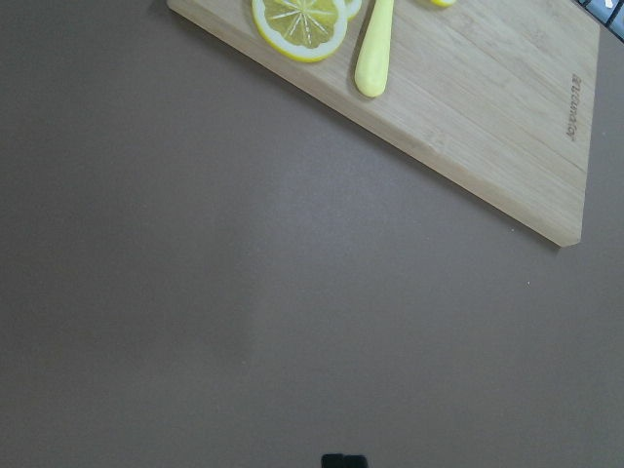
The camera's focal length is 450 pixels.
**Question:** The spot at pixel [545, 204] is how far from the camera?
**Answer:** 34.1 centimetres.

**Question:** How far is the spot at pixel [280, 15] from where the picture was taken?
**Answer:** 26.7 centimetres.

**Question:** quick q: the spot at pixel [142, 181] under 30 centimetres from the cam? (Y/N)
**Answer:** Y.

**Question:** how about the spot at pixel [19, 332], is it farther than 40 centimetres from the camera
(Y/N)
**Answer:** N.

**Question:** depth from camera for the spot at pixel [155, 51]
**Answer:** 25.5 centimetres.

